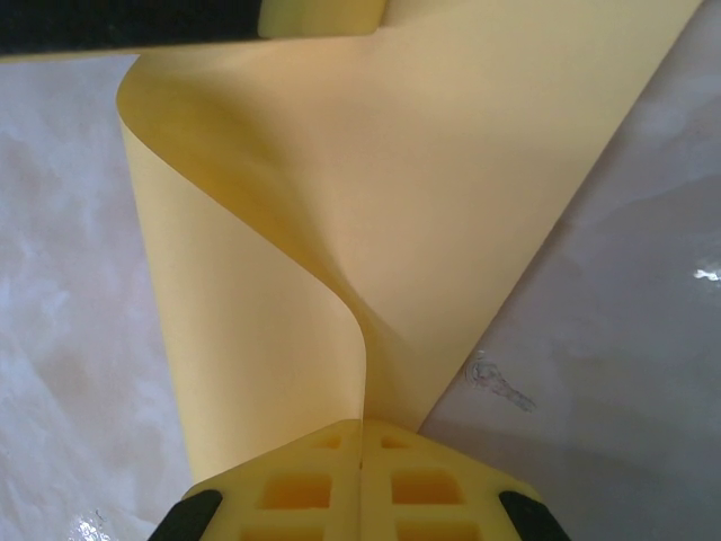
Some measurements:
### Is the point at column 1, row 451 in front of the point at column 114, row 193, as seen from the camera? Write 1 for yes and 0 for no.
0

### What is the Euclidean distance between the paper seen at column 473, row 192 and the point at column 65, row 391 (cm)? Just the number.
13.8

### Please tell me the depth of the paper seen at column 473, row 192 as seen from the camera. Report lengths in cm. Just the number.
7.9

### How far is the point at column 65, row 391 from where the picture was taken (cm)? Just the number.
13.9

